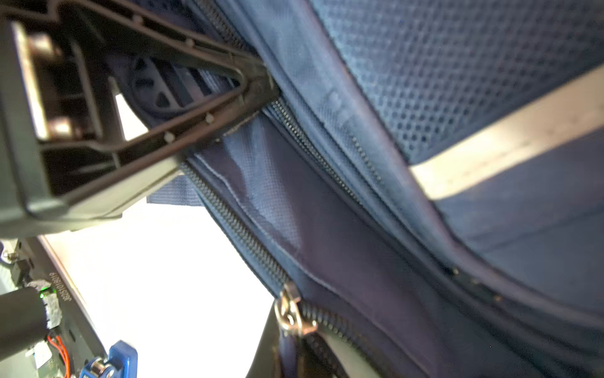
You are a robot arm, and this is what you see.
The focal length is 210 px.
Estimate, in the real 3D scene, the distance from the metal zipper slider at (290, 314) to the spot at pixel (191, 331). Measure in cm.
16.1 centimetres
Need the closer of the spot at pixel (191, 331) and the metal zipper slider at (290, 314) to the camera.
the metal zipper slider at (290, 314)
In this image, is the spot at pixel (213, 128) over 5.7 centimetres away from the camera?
yes
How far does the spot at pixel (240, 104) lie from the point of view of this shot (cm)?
7.5 centimetres
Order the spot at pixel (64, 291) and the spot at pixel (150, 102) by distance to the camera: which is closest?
the spot at pixel (150, 102)
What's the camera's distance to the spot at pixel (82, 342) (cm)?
24.1 centimetres
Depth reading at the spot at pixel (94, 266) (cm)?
23.2 centimetres
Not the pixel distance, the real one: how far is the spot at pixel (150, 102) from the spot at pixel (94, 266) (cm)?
25.6 centimetres
